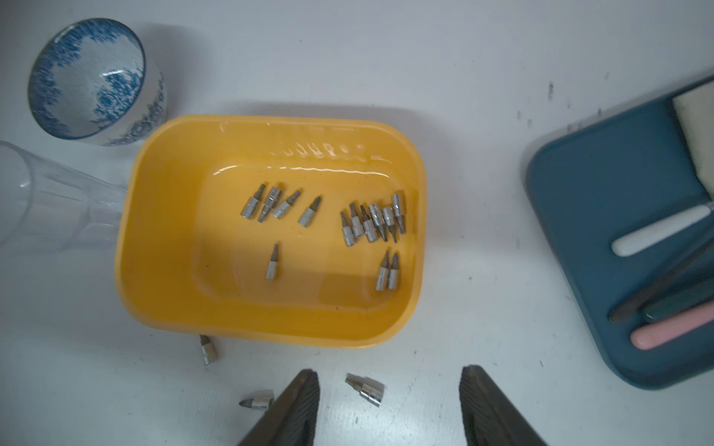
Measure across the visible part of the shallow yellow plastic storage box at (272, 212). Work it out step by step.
Actual span ≈ 16.7 cm
Edge pixels: (263, 339), (279, 117)
Apparent span = √((279 - 263)² + (339 - 117)²) = 223 px
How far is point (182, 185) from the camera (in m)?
0.258
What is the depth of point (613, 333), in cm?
22.7
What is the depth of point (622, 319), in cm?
22.3
